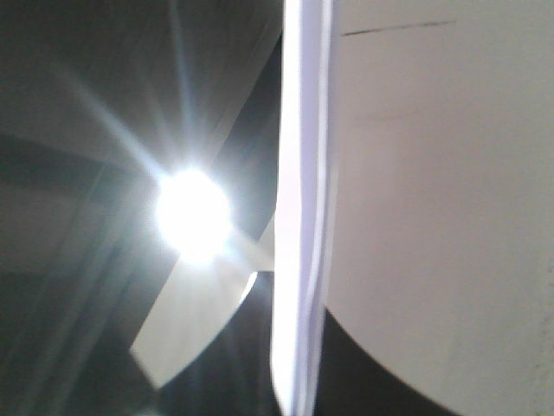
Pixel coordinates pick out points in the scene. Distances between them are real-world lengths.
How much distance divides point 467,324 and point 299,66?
589 millimetres

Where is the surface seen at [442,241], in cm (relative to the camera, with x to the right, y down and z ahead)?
(24.1, 6.9, 62.5)

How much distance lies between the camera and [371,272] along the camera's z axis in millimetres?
655

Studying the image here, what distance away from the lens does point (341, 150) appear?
0.72m

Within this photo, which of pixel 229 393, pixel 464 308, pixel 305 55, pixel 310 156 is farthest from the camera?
pixel 464 308

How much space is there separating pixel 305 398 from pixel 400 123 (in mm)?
675

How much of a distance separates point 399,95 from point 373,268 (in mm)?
284

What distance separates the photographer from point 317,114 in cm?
10.1

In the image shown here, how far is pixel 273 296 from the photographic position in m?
0.10

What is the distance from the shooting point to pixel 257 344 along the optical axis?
0.275 feet

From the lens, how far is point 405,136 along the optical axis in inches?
26.92

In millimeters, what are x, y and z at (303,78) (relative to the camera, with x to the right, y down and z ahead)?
(7, -29, 109)

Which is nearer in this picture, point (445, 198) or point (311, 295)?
point (311, 295)

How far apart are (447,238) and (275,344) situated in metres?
0.58

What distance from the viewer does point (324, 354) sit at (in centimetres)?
8.1

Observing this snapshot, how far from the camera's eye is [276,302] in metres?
0.10

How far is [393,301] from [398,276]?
3.8cm

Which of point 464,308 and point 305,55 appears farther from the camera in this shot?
point 464,308

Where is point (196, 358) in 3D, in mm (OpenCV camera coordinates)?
(-14, 29, 76)

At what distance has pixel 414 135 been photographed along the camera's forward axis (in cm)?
68.0

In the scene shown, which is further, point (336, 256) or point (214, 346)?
point (336, 256)

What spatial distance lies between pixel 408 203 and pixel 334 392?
2.043ft

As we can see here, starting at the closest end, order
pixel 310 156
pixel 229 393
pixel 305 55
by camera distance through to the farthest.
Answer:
pixel 229 393 < pixel 310 156 < pixel 305 55
